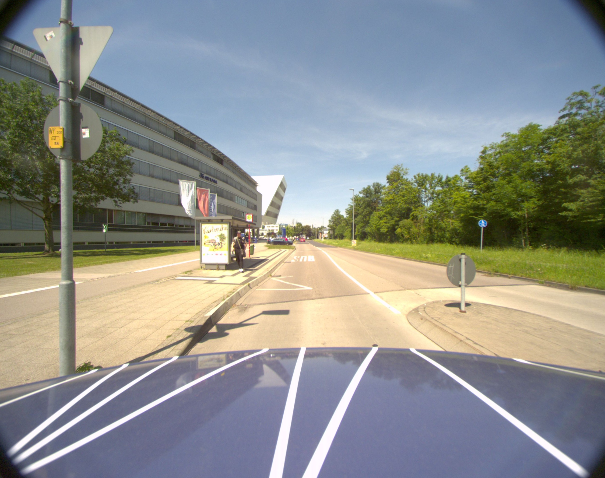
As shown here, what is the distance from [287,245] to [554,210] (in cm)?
2805

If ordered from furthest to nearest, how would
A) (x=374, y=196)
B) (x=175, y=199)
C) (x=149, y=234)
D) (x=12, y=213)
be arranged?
(x=374, y=196)
(x=175, y=199)
(x=149, y=234)
(x=12, y=213)

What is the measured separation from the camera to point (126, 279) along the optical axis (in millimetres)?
7951

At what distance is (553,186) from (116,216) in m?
44.7

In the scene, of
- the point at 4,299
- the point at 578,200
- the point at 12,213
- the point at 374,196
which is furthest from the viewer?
the point at 374,196

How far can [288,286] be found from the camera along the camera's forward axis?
784 centimetres

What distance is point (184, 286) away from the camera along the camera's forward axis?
6914 millimetres

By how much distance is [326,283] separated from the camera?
27.4 ft

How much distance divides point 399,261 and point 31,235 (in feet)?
108

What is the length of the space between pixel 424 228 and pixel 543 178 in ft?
47.0

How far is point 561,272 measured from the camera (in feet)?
27.8

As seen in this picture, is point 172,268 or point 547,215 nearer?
point 172,268

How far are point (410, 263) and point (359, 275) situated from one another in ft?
25.7

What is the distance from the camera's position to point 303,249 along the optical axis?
2931 cm

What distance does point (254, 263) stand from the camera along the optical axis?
522 inches

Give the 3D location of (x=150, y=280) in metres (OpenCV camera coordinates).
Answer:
(-5.52, 1.43, 7.66)

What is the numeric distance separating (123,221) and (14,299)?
26.5 metres

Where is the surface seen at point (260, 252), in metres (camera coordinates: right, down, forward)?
(-4.29, 1.12, 21.24)

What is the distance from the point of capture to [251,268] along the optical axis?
11218mm

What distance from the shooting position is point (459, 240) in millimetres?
26449

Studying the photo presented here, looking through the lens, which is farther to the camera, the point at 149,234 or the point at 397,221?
the point at 397,221

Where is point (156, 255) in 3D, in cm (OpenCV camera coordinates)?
(-1117, 110, 1610)

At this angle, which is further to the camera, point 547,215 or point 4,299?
point 547,215
